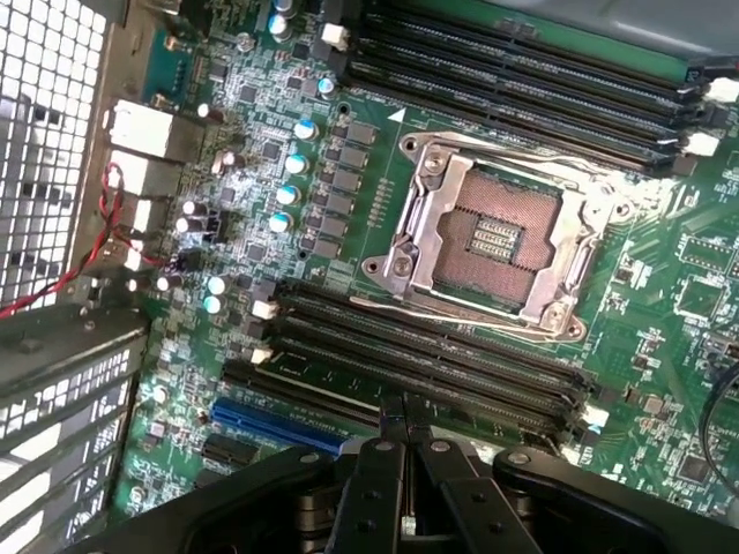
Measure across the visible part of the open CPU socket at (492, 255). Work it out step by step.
Real size ≈ 7.6 cm
Edge pixels: (472, 323), (524, 154)
Size in the image = sqrt((524 - 472)^2 + (323 - 154)^2) = 177 px
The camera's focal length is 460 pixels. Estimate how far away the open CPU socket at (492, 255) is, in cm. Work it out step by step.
Depth = focal length * real size / size in the image = 460 * 7.6 / 177 = 19.8 cm
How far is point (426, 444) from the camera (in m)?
0.12
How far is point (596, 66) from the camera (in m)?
0.18
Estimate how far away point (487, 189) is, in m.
0.19
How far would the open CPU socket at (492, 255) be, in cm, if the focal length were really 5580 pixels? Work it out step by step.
Depth = focal length * real size / size in the image = 5580 * 7.6 / 177 = 239.6 cm
